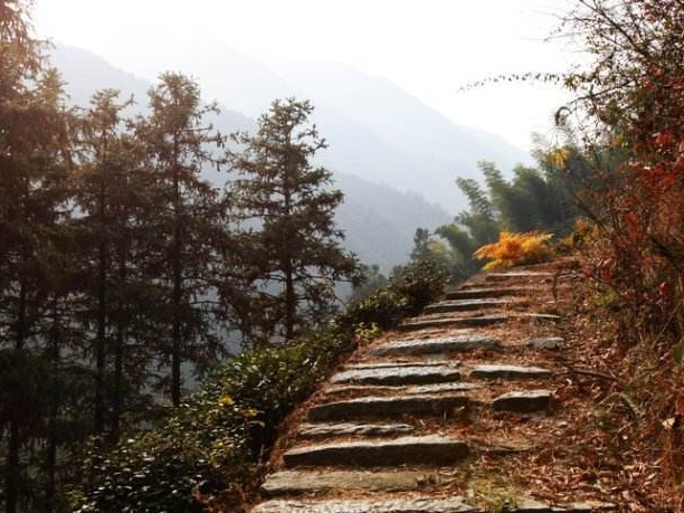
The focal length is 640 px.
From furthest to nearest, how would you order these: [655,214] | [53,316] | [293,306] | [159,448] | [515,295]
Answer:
1. [293,306]
2. [53,316]
3. [515,295]
4. [159,448]
5. [655,214]

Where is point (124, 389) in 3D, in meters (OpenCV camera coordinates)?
(-4.56, 2.79, 13.42)

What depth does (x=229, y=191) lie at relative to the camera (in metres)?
16.7

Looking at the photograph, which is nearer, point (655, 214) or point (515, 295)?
point (655, 214)

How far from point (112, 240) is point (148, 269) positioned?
1.44 metres

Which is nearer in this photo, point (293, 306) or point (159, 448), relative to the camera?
point (159, 448)

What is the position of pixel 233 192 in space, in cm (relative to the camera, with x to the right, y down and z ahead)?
(-286, -167, 1679)

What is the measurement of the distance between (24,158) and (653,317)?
30.6 ft

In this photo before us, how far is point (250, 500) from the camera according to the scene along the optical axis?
135 inches

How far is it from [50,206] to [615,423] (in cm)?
1318

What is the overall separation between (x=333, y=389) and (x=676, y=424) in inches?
94.4

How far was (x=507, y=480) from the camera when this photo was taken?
2870 mm

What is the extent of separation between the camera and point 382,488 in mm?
3007

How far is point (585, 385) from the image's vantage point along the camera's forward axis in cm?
377

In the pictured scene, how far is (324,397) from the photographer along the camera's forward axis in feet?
14.5

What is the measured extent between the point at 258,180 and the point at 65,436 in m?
7.89

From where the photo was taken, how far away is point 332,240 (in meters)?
17.5

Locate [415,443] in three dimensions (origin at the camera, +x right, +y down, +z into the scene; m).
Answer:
(0.39, 0.98, 3.36)

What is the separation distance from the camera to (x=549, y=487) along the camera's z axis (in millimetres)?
2768

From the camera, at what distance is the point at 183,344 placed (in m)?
15.3

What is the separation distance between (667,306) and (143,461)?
3282 mm

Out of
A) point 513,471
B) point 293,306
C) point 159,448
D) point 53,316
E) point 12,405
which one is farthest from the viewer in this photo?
point 293,306

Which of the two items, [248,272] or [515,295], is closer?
[515,295]
